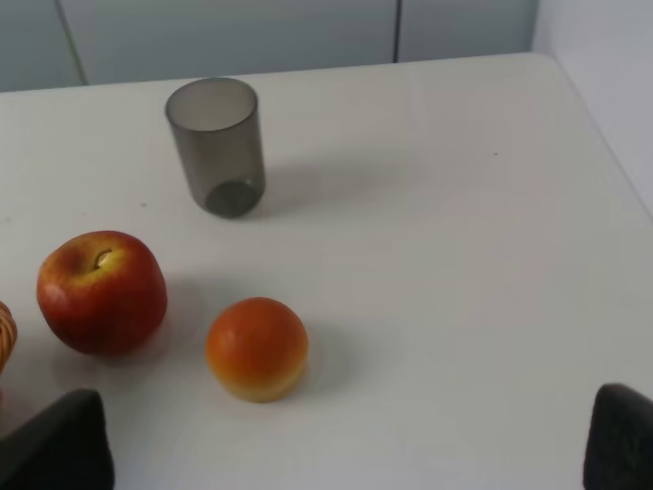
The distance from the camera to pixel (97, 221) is 51 centimeters.
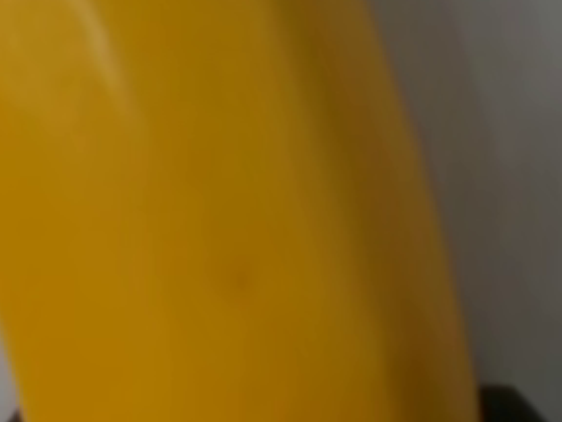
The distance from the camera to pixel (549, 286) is 12 centimeters.
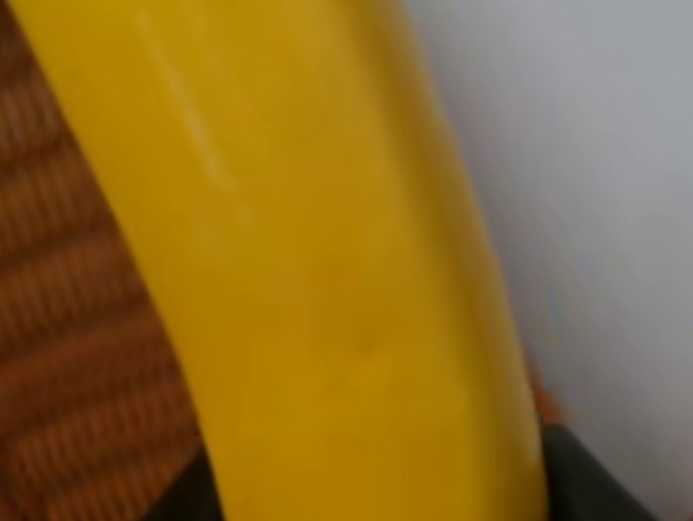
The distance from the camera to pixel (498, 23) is 25 centimeters.
